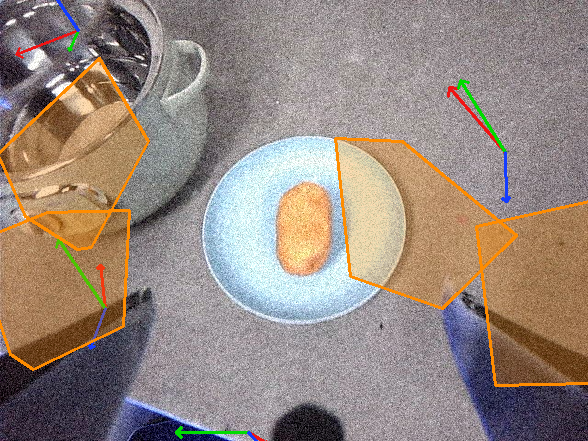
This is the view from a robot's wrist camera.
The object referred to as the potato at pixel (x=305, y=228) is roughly 9cm long.
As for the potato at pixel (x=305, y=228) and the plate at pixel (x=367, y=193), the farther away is the plate.
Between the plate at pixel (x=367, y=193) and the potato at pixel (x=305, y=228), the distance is 10cm.
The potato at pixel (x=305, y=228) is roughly 5cm across.
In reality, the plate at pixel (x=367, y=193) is 20cm wide.
